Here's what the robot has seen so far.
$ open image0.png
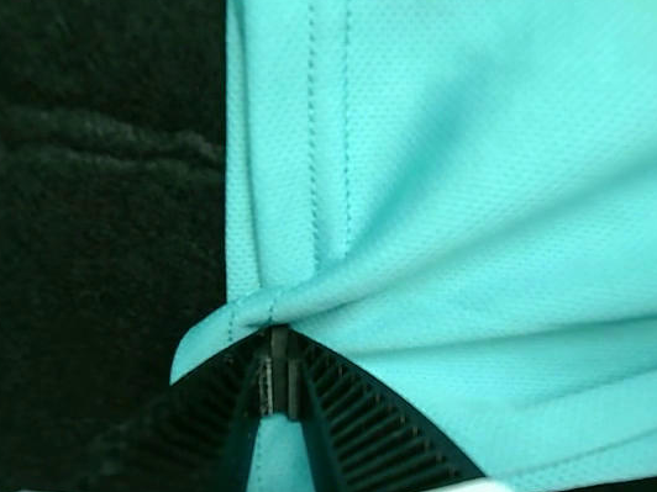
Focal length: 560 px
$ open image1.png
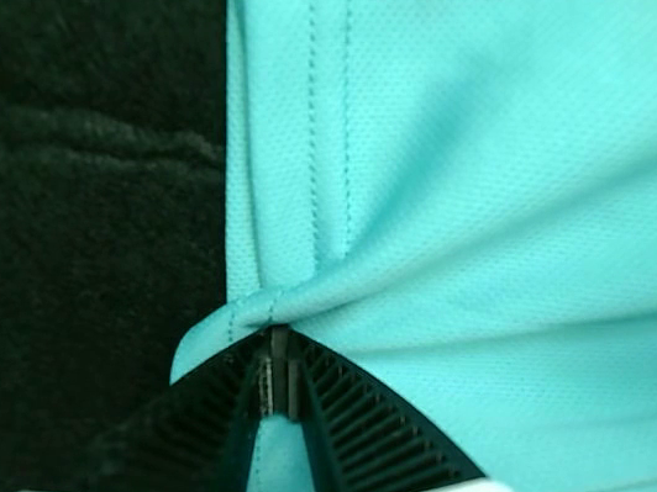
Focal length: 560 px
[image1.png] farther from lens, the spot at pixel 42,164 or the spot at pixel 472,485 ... The spot at pixel 42,164.
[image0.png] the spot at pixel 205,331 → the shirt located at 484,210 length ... 7.0 centimetres.
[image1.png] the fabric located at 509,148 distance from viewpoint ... 11.3 centimetres.
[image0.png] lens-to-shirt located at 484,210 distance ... 11.8 centimetres.
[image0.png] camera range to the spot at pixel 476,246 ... 12.5 centimetres.
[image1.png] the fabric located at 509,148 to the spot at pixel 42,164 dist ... 10.5 centimetres.
